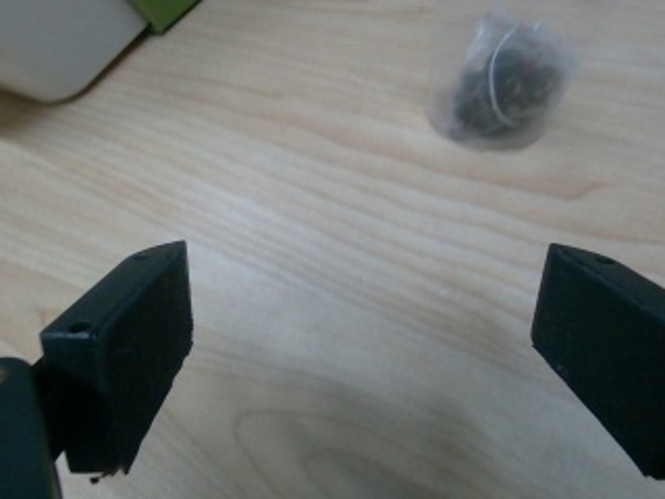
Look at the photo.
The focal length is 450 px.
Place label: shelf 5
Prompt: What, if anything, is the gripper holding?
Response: The gripper is not holding anything.

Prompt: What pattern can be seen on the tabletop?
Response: The tabletop has a light wood grain pattern with streaks and curved lines.

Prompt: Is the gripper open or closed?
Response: The gripper is open, with a wide gap between its two jaws.

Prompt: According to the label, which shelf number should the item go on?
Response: The item should go on shelf 5.

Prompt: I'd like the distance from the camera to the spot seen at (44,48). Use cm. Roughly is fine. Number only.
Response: 18

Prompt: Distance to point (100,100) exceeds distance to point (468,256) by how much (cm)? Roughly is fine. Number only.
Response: 6

